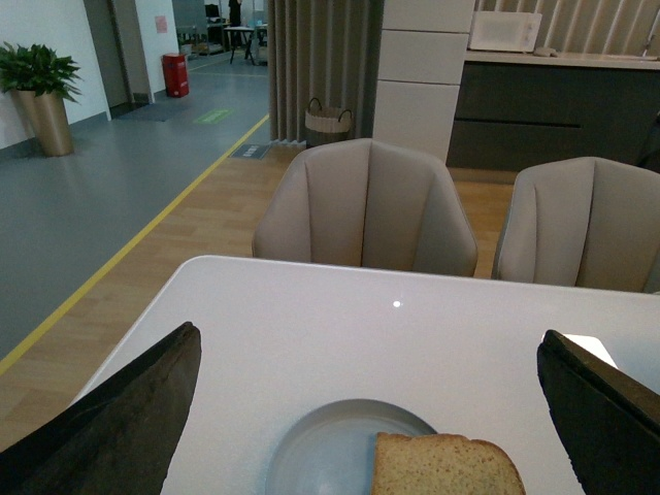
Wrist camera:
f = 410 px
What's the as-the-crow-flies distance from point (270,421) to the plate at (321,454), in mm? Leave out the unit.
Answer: 78
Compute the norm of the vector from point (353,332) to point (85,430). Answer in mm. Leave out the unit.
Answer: 587
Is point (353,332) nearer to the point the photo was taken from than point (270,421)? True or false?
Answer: False.
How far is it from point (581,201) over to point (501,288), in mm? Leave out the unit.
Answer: 307
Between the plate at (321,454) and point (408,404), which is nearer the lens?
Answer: plate at (321,454)
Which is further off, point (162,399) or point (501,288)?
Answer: point (501,288)
